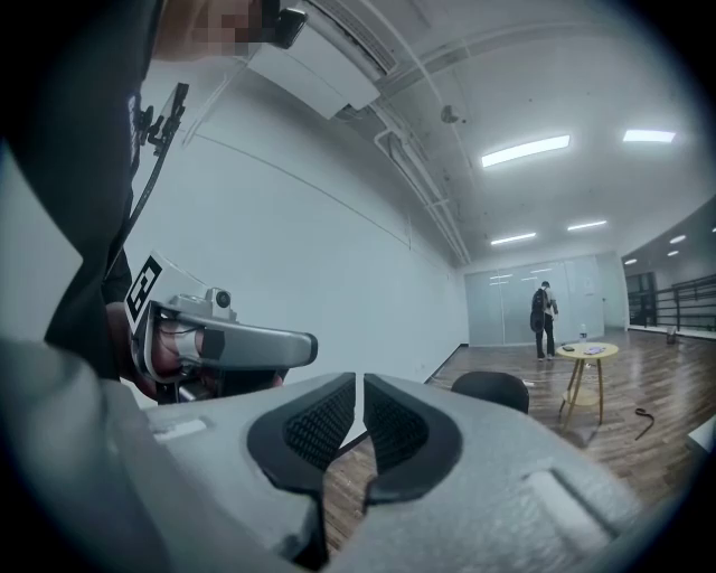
The z-distance from the camera to the spot at (383, 364) is one hundred fifty-six centimetres.
The camera sees the spot at (241, 221) at a depth of seventy-eight centimetres.
From the viewpoint of this photo, the spot at (307, 176) is one hundred thirteen centimetres away.
